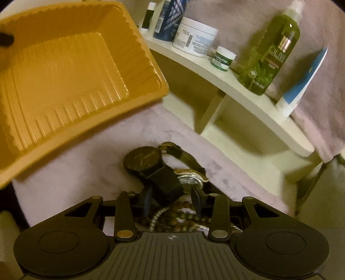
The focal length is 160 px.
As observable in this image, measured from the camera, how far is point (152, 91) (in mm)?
226

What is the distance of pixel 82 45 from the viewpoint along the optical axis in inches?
8.12

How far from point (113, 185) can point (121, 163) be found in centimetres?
2.7

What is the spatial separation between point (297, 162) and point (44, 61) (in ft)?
1.538

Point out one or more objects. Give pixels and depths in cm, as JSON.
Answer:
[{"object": "gold watch", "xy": [190, 178], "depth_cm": 15.7}, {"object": "black watch", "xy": [143, 159], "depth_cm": 16.0}]

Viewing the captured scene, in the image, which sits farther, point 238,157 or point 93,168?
point 238,157

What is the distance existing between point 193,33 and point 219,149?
18.3 centimetres

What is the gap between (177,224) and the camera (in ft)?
0.433

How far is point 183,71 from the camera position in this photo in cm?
29.4

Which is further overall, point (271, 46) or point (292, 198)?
point (292, 198)

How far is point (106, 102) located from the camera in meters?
0.225

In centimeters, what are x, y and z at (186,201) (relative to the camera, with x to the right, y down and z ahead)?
(1.6, 5.2, 15.1)

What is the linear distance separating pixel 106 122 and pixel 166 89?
9.8 centimetres

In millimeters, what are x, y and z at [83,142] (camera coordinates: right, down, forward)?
(-100, -6, 167)

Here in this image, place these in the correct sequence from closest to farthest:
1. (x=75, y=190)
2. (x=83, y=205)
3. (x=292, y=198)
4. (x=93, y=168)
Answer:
(x=83, y=205) < (x=75, y=190) < (x=93, y=168) < (x=292, y=198)

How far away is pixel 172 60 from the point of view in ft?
0.942

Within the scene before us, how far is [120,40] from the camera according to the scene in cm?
21.9

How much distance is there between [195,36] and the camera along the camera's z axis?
0.194m
